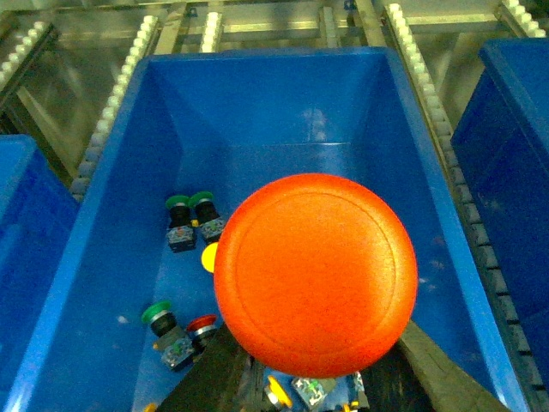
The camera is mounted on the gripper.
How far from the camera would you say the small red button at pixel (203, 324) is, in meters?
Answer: 0.386 m
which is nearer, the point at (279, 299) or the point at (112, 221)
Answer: the point at (279, 299)
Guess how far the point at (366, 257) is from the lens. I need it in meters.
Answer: 0.063 m
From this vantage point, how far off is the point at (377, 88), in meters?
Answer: 0.485 m
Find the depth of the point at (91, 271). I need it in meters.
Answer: 0.310 m
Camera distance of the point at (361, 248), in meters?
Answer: 0.063 m
